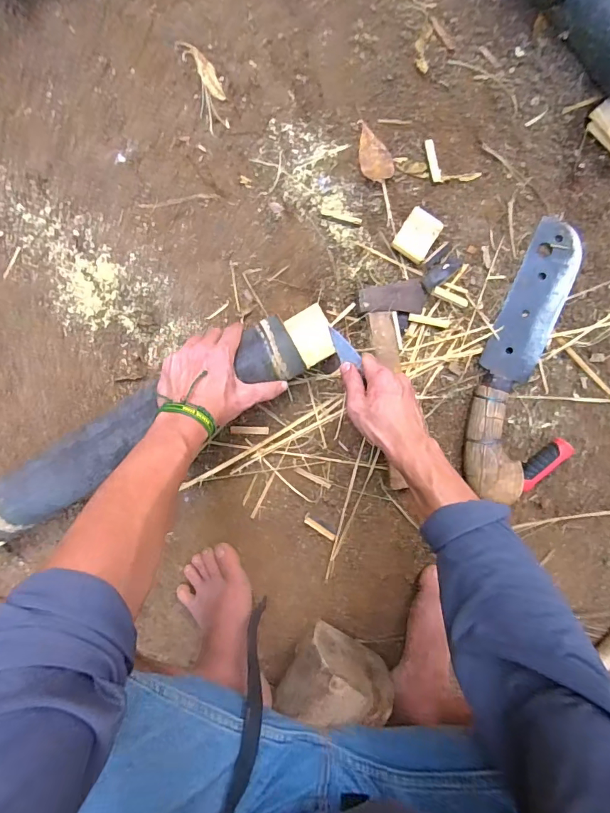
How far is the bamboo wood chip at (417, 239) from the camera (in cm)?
55.3
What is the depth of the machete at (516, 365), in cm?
55.5
